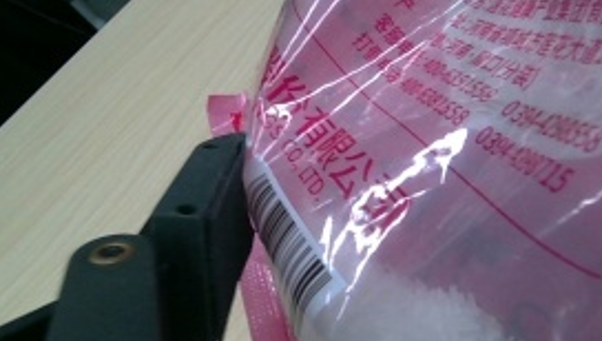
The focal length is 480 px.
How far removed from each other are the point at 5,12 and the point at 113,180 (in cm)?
156.4

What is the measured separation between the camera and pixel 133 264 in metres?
0.07

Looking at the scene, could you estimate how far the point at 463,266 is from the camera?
64 mm

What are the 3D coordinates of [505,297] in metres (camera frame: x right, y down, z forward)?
(0.026, 0.016, 0.058)

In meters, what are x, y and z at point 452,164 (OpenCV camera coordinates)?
(0.024, -0.001, 0.074)

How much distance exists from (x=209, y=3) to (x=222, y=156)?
1.095 ft

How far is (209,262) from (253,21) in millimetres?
288

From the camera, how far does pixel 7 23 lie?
5.129 feet

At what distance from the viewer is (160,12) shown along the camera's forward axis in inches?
17.26

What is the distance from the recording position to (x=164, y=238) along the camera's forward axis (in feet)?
0.26

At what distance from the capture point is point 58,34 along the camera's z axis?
1.66 m

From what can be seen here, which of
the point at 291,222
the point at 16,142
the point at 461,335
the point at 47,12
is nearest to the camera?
the point at 461,335

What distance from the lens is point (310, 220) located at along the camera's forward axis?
0.08 metres

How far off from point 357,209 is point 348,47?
0.04m

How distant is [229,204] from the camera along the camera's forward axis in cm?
8.8

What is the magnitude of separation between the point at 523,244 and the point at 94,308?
5.5 cm

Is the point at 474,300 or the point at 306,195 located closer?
the point at 474,300

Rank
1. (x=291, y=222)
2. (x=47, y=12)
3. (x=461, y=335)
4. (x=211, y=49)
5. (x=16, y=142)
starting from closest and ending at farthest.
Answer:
1. (x=461, y=335)
2. (x=291, y=222)
3. (x=211, y=49)
4. (x=16, y=142)
5. (x=47, y=12)

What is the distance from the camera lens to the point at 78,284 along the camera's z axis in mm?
66

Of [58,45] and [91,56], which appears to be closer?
[91,56]

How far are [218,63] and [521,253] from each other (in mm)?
298

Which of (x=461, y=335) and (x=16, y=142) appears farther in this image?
(x=16, y=142)

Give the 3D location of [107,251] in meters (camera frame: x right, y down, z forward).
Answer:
(-0.029, 0.012, 0.073)
